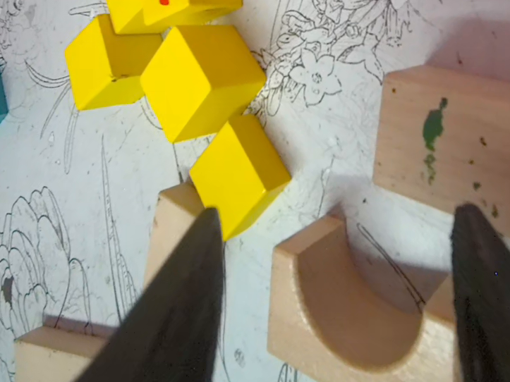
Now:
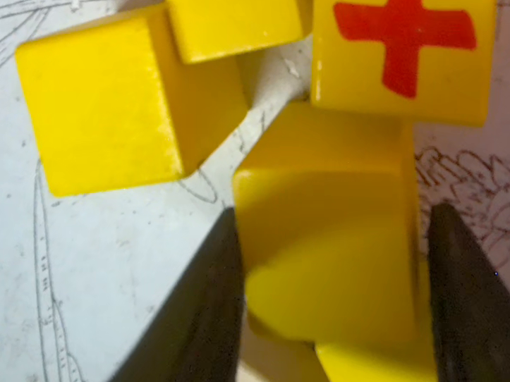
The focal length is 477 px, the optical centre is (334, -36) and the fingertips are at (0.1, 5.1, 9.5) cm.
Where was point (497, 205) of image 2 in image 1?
[269, 75]
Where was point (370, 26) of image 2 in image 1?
out of view
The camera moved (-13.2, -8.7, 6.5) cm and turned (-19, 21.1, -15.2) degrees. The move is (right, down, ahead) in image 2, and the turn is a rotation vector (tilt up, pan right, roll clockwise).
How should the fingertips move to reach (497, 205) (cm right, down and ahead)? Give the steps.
Same point in image 1: (269, 75)
Lens distortion: small
With the camera's turn undone = (269, 75) rotated by (19, -21.1, 15.2) degrees = (65, -130)
Disparity in x = 65 - 497 = -432 px
Pixels from centre = 65 - 334 = -269 px
Depth = (focal length * move right - pixels from centre * move ahead) / disparity = (477 * (-13.2) - (-269) * 6.5) / (-432) = (-6296.4 - (-1748.5)) / (-432) = -4547.9 / (-432) = 10.5 cm
Right of the camera ≈ 3.6 cm
Down from the camera ≈ 5.0 cm
Offset = (right, down, depth) - fingertips = (3.6, 5.0, 10.5) - (0.1, 5.1, 9.5) = (3.5, -0.1, 1.0) cm
If I closed now, would that point be between the fingertips? maybe
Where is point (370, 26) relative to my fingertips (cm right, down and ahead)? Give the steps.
Same point in image 1: out of view, so can't triangulate
Depth by eye ≈ 7.7 cm
Right of the camera = (x - centre x) * depth / focal length = (370 - 334) * 7.7 / 477 = 0.6 cm
Down from the camera = (y - centre y) * depth / focal length = (26 - (-36)) * 7.7 / 477 = 1.0 cm
Offset = (right, down, depth) - fingertips = (0.6, 1.0, 7.7) - (0.1, 5.1, 9.5) = (0.5, -4.1, -1.8) cm
If I closed now, would that point be between the fingertips? no
